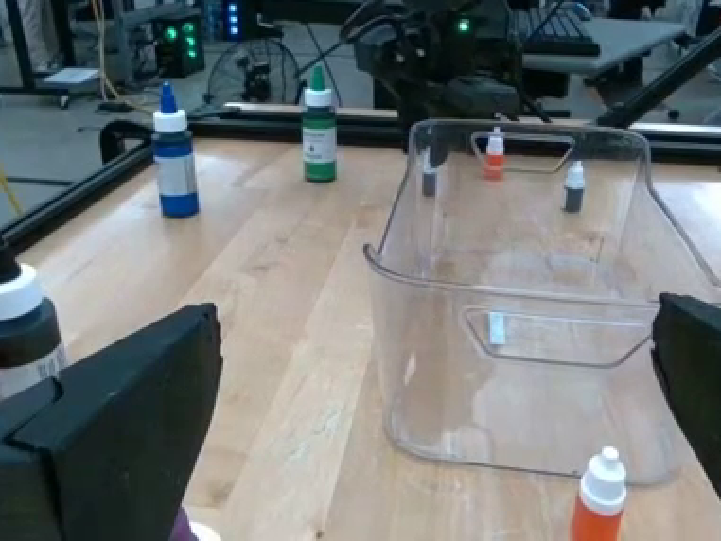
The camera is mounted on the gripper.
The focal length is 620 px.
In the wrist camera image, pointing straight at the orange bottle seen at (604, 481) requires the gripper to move down.
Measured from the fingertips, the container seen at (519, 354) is 17.5 cm away.
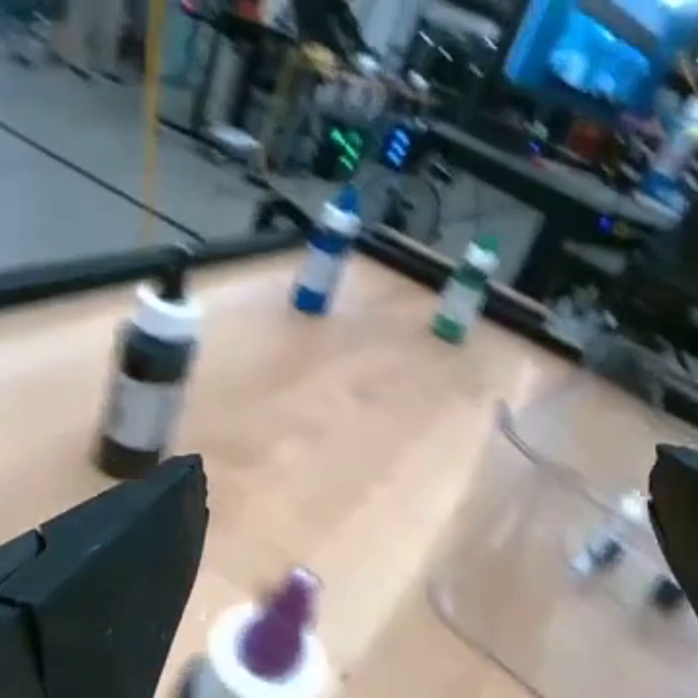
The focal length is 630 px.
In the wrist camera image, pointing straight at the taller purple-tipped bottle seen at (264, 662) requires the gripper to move down.
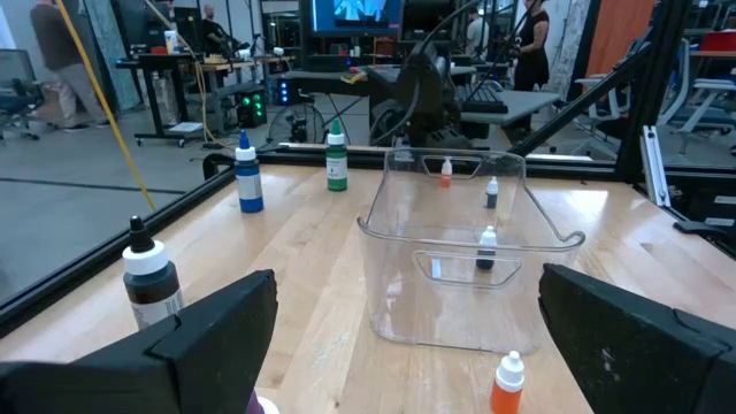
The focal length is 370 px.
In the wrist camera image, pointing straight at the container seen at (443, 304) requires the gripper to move down.
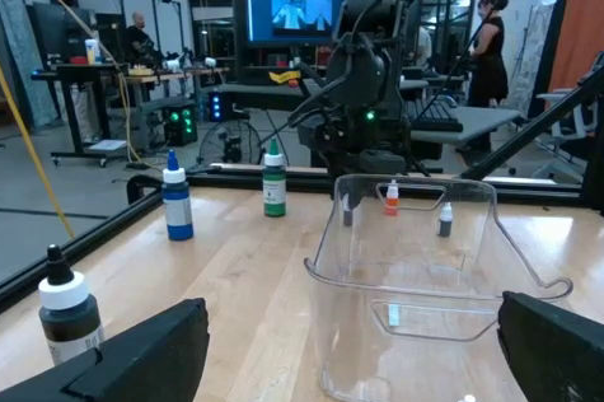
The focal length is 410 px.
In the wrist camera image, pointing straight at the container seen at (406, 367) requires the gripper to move down.
